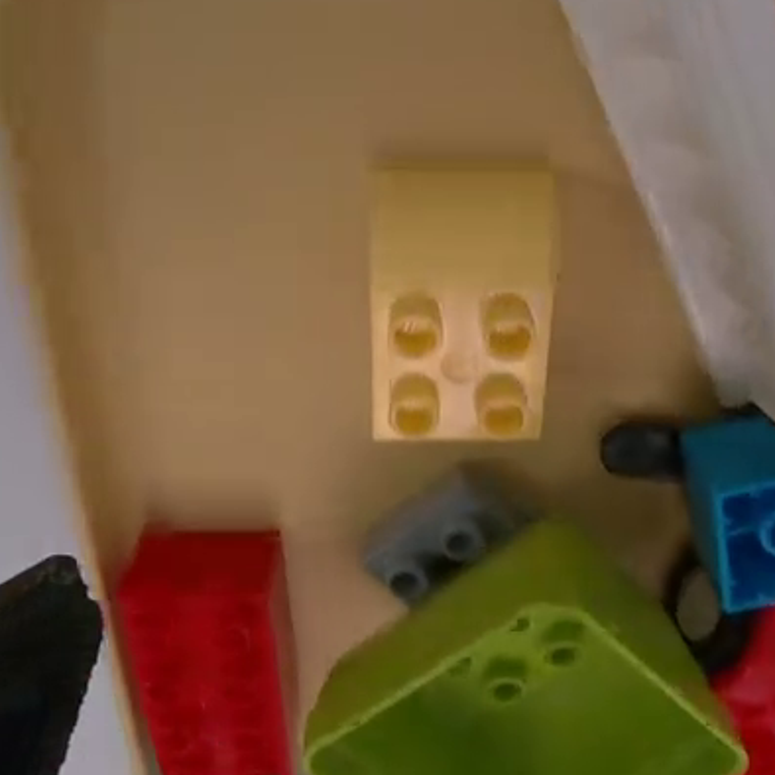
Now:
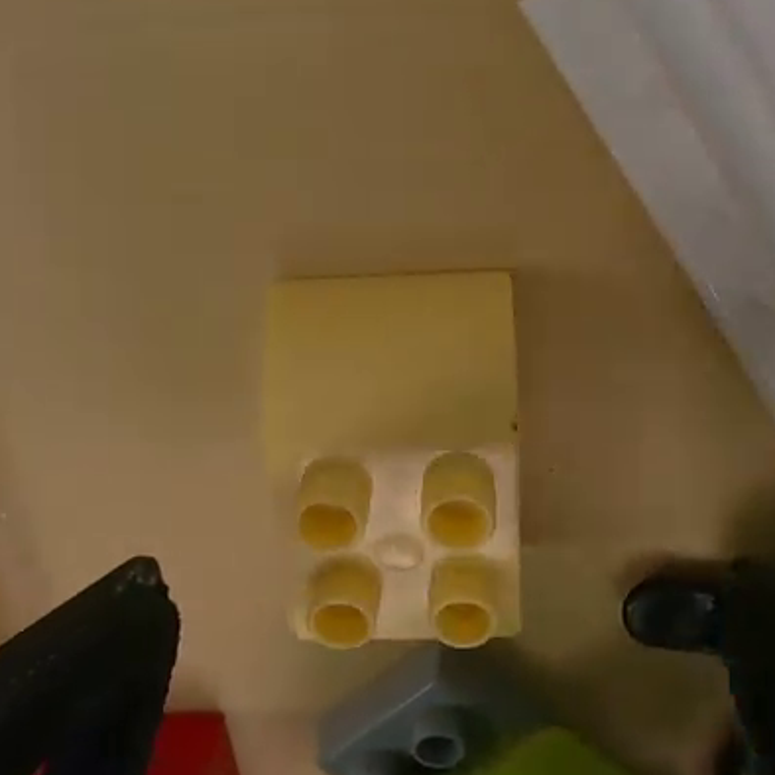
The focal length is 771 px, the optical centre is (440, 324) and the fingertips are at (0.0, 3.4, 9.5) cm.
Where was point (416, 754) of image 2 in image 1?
[443, 547]
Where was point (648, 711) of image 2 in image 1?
[610, 533]
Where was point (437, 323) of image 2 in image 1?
[499, 203]
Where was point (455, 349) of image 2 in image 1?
[512, 220]
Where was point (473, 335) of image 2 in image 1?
[525, 212]
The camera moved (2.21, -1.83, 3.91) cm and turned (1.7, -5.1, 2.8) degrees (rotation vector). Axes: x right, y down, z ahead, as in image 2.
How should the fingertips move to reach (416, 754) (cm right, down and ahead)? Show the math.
Match in image 1: (443, 547)
Lens distortion: small
Without the rotation = (443, 547) rotated by (-1.7, 5.1, -2.8) degrees = (524, 571)
Disparity in y = 571 - 754 = -183 px
Pixels from centre = 571 - 324 = 247 px
Depth = (focal length * move down - pixels from centre * move ahead) / disparity = (771 * (-1.83) - 247 * 3.91) / (-183) = (-1410.93 - 965.77) / (-183) = -2376.7 / (-183) = 13.0 cm
Right of the camera = (x - centre x) * depth / focal length = (416 - 440) * 13.0 / 771 = -0.4 cm
Down from the camera = (y - centre y) * depth / focal length = (754 - 324) * 13.0 / 771 = 7.3 cm
Offset = (right, down, depth) - fingertips = (-0.4, 7.3, 13.0) - (0.0, 3.4, 9.5) = (-0.4, 3.9, 3.5) cm
Would closing now pinch that exact spot? no
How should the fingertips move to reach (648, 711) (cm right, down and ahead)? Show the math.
Match in image 1: (610, 533)
Lens distortion: small
Without the rotation = (610, 533) rotated by (-1.7, 5.1, -2.8) degrees = (696, 553)
Disparity in y = 553 - 711 = -158 px
Pixels from centre = 553 - 324 = 229 px
Depth = (focal length * move down - pixels from centre * move ahead) / disparity = (771 * (-1.83) - 229 * 3.91) / (-158) = (-1410.93 - 895.39) / (-158) = -2306.32 / (-158) = 14.6 cm
Right of the camera = (x - centre x) * depth / focal length = (648 - 440) * 14.6 / 771 = 3.9 cm
Down from the camera = (y - centre y) * depth / focal length = (711 - 324) * 14.6 / 771 = 7.3 cm
Offset = (right, down, depth) - fingertips = (3.9, 7.3, 14.6) - (0.0, 3.4, 9.5) = (3.9, 3.9, 5.1) cm
Would closing now pinch that exact spot? no
